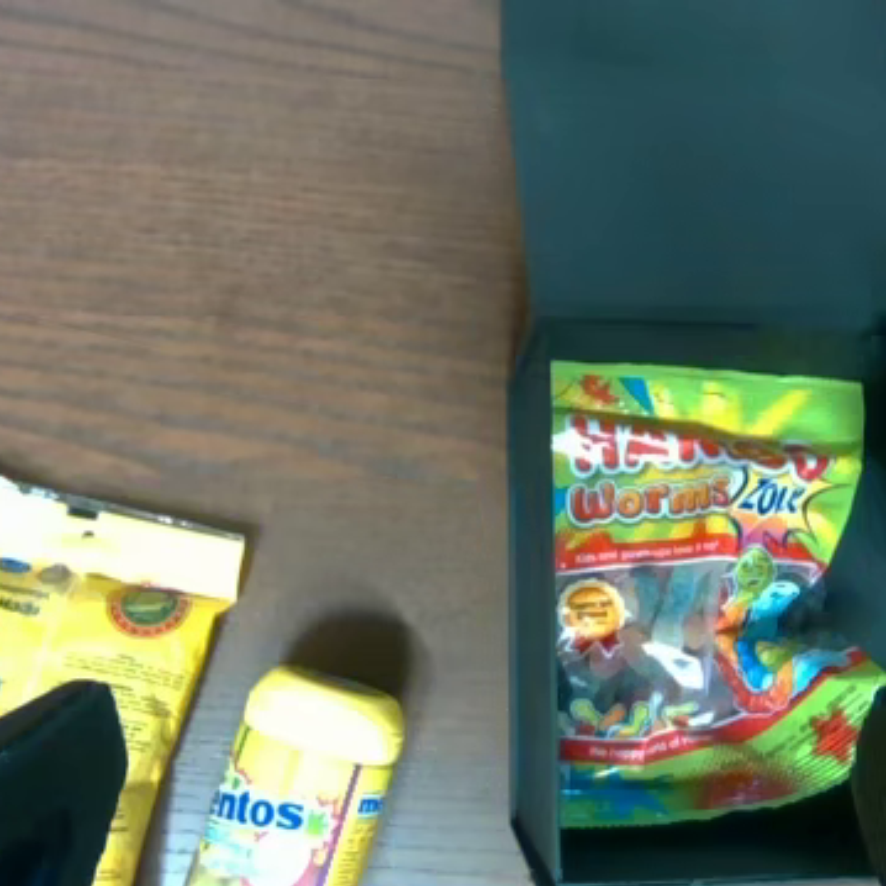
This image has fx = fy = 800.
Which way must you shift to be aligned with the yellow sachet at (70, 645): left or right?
left

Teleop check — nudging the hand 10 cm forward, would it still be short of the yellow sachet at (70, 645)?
Yes.

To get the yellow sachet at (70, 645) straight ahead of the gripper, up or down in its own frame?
Down.

